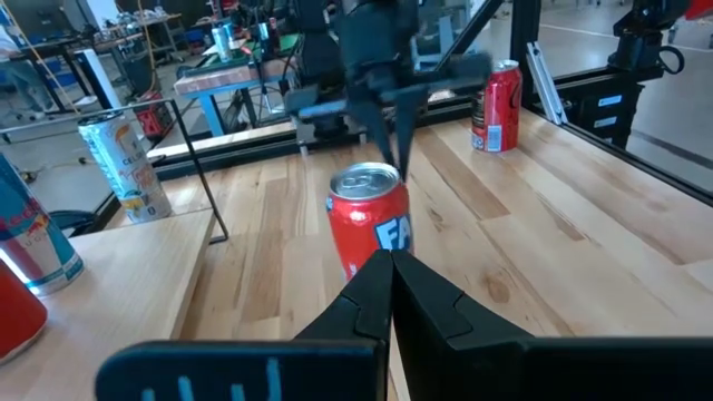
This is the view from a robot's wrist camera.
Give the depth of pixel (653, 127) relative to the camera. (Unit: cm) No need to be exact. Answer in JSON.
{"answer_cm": 225}

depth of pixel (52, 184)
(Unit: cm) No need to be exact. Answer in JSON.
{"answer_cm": 303}

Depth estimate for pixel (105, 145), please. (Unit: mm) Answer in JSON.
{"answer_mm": 459}

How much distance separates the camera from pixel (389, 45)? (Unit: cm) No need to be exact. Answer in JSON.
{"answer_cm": 29}

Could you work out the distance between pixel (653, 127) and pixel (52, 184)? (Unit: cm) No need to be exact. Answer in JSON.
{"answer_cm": 453}

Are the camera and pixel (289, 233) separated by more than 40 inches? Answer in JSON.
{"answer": false}

